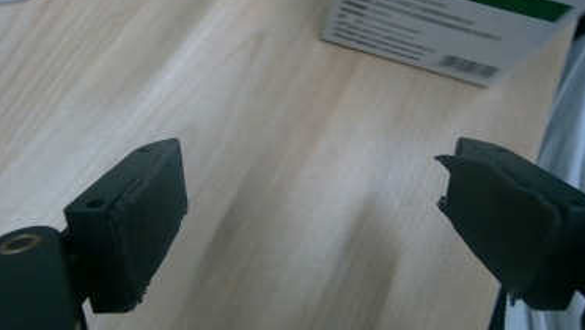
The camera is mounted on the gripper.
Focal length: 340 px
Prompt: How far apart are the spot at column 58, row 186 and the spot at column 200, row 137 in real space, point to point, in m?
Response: About 0.05m apart.

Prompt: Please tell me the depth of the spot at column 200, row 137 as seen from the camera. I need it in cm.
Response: I'd estimate 13cm.

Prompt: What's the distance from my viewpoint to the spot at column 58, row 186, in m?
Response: Depth: 0.12m.

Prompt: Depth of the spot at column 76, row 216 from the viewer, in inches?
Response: Looks like 3in.

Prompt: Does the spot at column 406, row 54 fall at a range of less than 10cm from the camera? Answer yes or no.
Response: No

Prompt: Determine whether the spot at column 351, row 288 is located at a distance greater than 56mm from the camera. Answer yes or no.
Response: Yes

